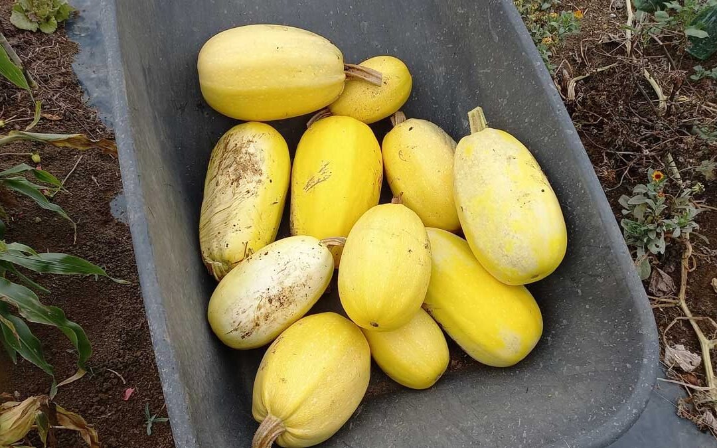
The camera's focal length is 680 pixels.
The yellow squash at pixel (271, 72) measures 0.148 m across.
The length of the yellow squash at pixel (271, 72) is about 0.287 m.
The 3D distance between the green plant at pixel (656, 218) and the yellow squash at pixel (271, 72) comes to 0.733 m.
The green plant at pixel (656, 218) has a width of 0.143 m.
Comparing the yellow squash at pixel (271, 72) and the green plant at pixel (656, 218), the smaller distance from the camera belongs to the yellow squash.
